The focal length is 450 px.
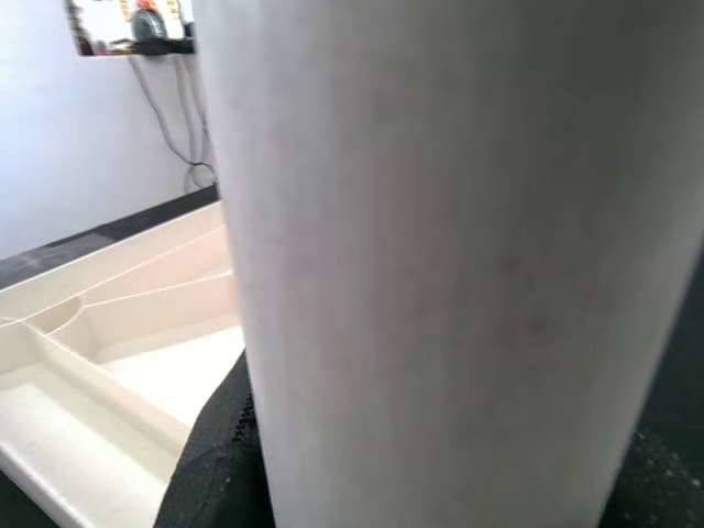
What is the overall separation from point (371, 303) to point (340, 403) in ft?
0.05

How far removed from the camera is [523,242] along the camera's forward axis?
4.8cm

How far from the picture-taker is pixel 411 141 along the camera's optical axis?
44 mm

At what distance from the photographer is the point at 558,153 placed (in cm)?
4.4

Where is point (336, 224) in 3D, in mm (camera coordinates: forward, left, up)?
(49, 2, 4)

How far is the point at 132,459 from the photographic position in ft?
0.61

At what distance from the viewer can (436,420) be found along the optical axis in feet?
0.19

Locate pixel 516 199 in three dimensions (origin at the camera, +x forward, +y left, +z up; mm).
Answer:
(46, -17, 6)

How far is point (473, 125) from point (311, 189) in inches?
0.71

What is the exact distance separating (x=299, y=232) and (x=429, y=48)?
0.077ft

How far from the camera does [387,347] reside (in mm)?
54

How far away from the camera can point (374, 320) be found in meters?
0.05

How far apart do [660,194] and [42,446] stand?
0.24m

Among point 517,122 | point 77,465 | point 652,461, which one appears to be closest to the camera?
point 517,122

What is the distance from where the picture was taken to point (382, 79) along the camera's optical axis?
43 millimetres

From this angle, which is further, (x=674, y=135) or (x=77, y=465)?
(x=77, y=465)

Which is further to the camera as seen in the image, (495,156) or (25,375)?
(25,375)

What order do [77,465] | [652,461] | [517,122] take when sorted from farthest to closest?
[77,465] → [652,461] → [517,122]

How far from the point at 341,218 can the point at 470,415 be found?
0.03 metres

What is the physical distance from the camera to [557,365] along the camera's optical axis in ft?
0.18

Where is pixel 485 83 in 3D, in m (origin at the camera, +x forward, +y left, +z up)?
(0.042, -0.013, 0.017)

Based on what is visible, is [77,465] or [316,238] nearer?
[316,238]
